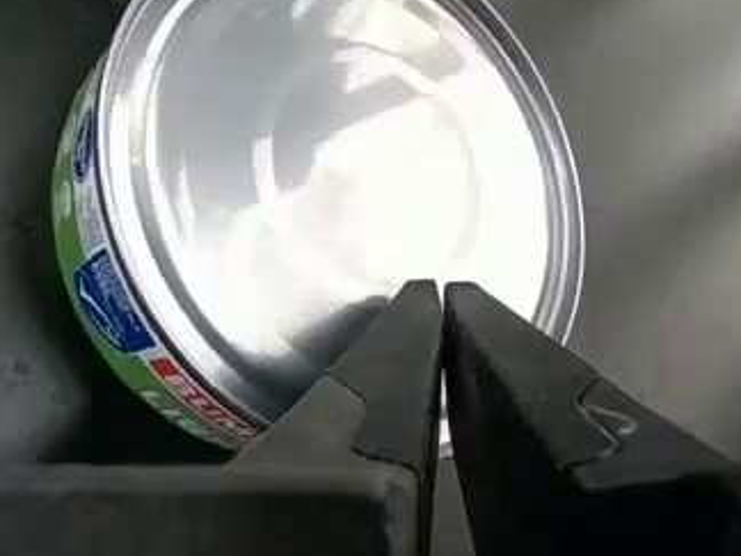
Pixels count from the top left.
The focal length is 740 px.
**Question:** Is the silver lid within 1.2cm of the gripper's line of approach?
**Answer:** Nope.

